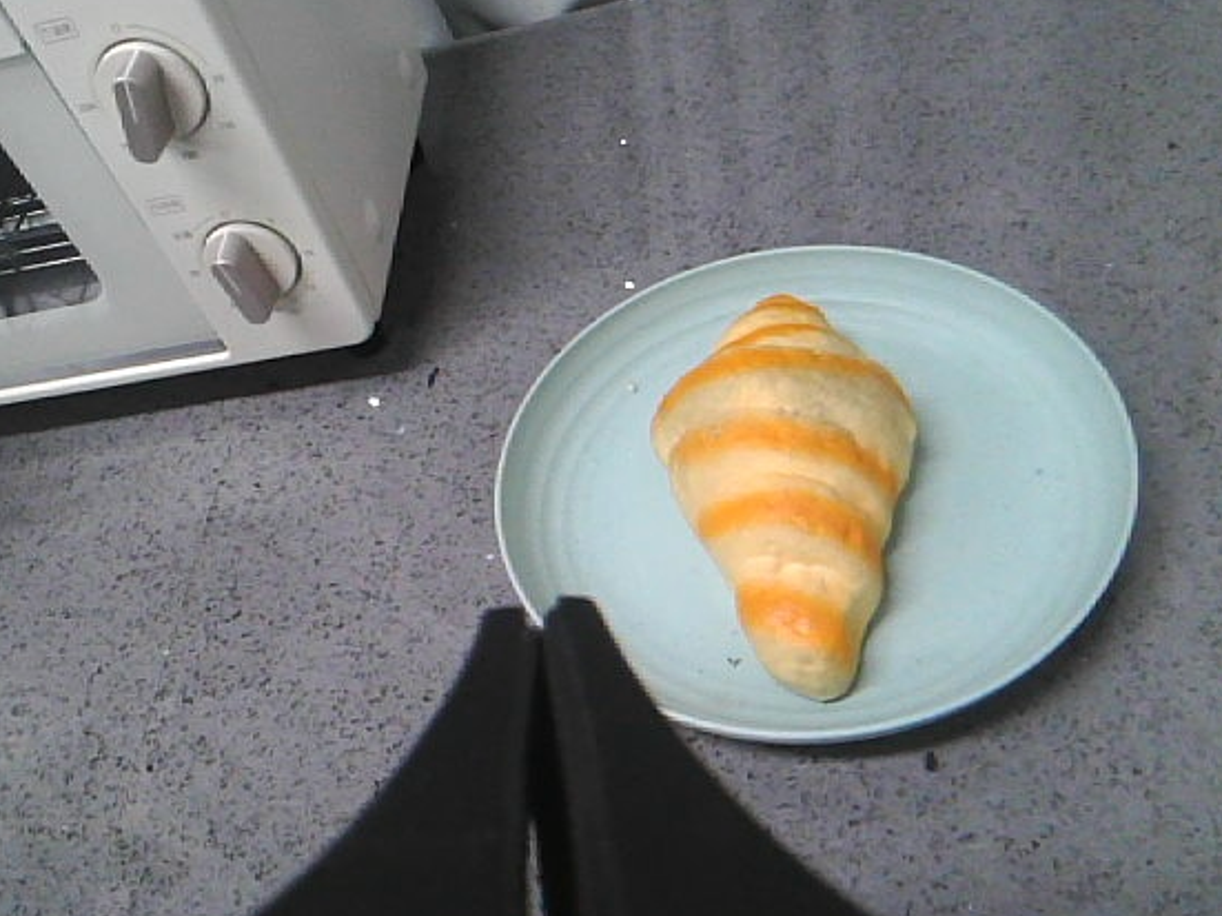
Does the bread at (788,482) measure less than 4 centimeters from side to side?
nope
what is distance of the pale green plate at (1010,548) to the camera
about 33.1 centimeters
